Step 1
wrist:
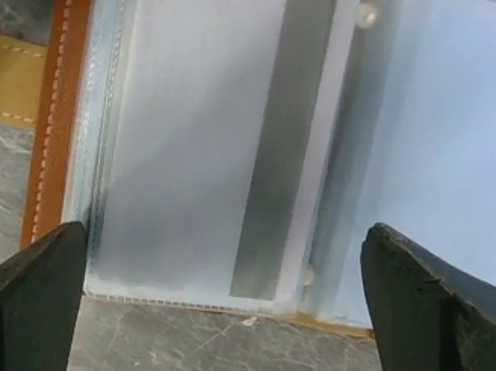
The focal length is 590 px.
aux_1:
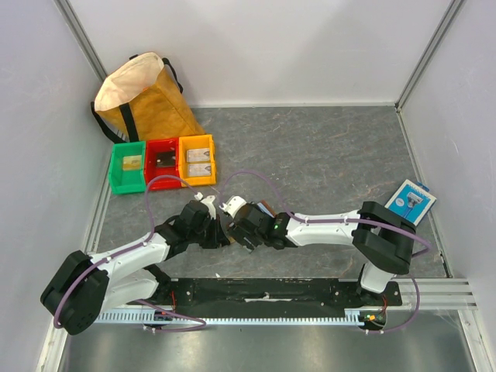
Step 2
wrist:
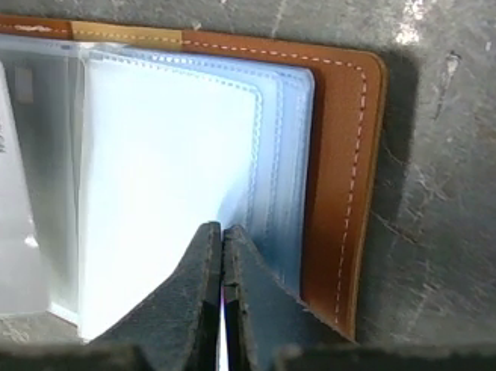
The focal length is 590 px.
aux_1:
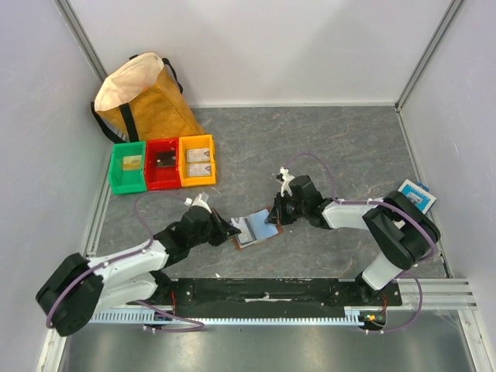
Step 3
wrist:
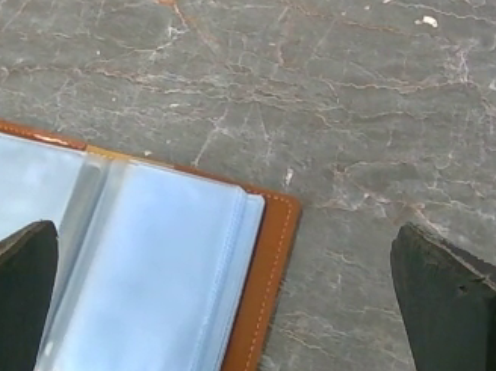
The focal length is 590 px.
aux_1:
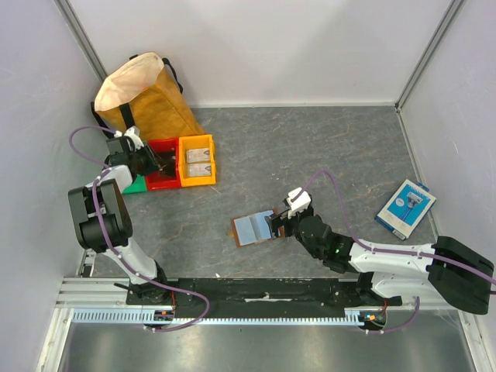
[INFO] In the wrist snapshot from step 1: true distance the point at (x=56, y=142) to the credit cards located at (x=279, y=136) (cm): 5.7
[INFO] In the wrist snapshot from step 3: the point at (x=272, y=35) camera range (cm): 29.5
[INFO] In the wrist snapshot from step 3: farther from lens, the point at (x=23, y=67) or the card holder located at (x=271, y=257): point at (x=23, y=67)
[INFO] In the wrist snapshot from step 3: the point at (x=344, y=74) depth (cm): 28.7
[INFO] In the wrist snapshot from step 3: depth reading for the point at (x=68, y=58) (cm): 29.2
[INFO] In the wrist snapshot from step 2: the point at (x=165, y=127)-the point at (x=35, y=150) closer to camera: point at (x=165, y=127)
